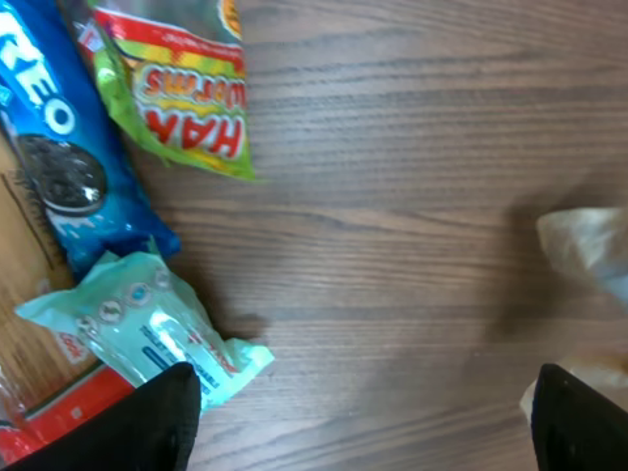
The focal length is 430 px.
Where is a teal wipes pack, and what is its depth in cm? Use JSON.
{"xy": [131, 312], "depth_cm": 22.4}
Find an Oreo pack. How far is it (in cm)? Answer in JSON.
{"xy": [9, 34], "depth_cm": 19.5}
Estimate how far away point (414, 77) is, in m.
0.284
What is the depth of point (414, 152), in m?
0.296
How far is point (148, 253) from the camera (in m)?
0.234
